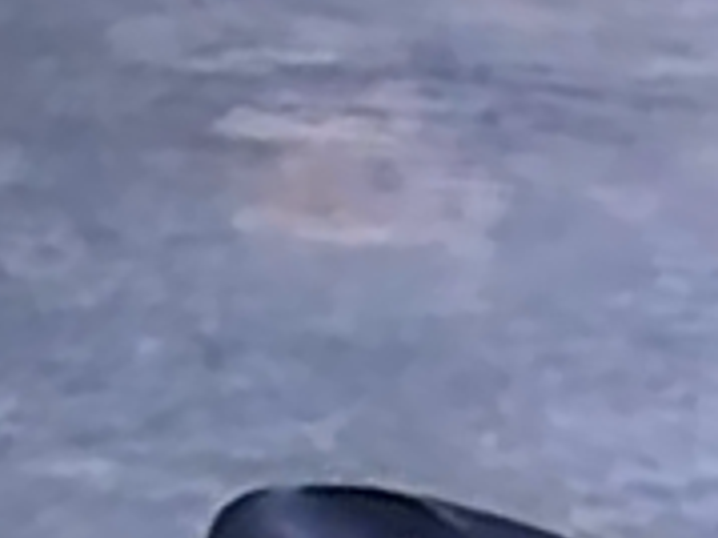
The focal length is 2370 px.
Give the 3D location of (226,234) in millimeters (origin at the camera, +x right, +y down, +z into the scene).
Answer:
(-59, -15, 1062)

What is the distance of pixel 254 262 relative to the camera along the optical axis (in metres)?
1.038

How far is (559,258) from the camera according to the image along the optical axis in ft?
3.580

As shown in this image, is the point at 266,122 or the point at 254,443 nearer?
the point at 254,443

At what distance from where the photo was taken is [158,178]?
111.5 cm

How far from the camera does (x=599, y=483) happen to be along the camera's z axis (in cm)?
91.4

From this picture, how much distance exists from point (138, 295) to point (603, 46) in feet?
1.470

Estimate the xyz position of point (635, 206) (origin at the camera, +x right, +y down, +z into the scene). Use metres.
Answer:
(0.132, -0.030, 1.156)

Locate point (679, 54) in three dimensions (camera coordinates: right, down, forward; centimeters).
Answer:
(17.9, -12.0, 135.5)

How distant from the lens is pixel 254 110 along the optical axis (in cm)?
119.5

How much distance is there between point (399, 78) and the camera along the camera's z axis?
4.125 ft

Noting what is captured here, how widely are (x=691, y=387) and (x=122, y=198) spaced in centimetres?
27.3

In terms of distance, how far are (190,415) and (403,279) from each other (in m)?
0.158

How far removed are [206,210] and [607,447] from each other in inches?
9.48

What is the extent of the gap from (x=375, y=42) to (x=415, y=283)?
11.36 inches

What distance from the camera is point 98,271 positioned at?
1.019 m

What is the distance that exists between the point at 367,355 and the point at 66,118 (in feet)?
0.782

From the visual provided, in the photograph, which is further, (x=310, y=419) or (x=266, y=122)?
(x=266, y=122)

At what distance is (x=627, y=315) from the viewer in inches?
41.29

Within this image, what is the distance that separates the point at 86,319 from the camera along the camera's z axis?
97.6 cm
